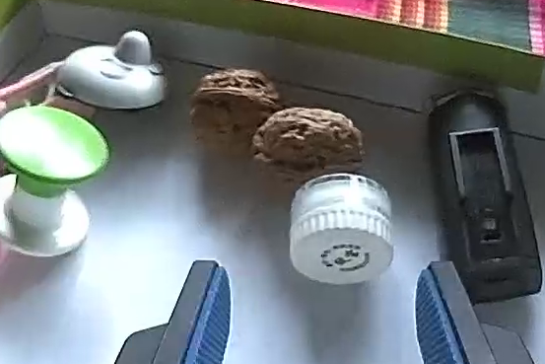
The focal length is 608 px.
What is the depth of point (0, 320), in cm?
15.4
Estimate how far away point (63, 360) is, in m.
0.15
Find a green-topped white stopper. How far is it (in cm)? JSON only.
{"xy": [47, 174], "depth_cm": 14.7}
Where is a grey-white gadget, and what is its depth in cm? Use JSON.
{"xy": [118, 72], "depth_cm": 19.0}
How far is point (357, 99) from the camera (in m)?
0.21
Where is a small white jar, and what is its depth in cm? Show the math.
Position in the image: (342, 230)
Edges: (289, 229), (392, 229)
Apparent size = 392 - 289 = 103 px
True size ≈ 2.6 cm
Depth = focal length · true size / apparent size = 608 · 2.6 / 103 = 15.3 cm
